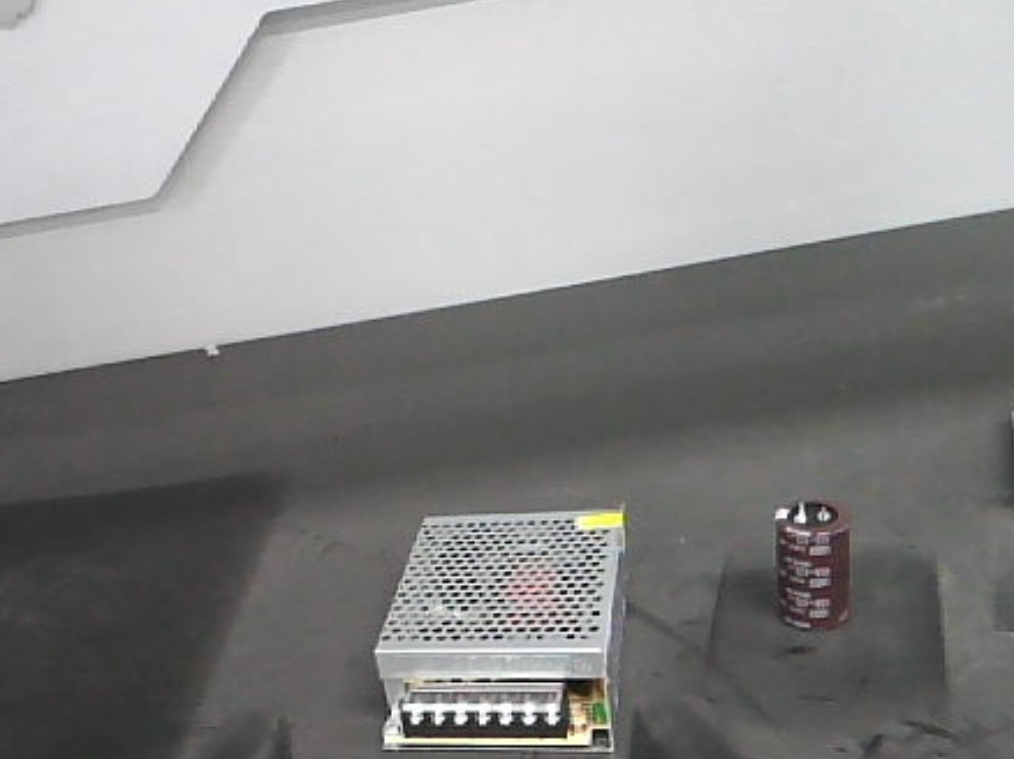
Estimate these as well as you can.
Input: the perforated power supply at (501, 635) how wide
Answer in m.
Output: It's about 0.10m across.
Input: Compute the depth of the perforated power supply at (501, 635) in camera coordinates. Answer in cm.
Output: Roughly 47cm from the viewpoint.
